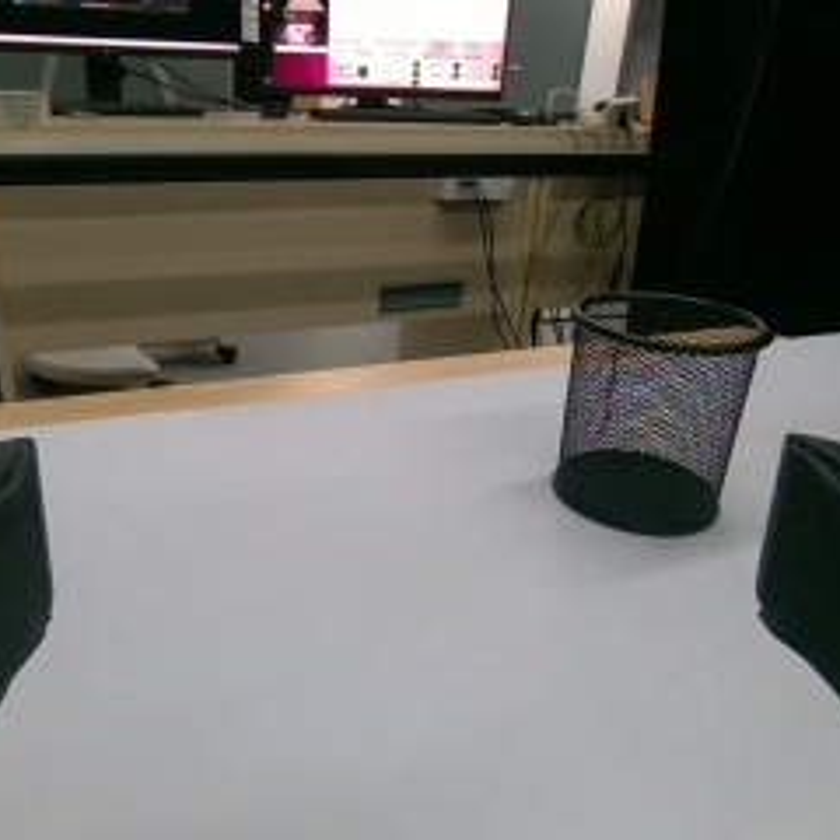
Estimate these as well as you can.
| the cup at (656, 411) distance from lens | 34cm |
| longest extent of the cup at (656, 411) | 13cm |
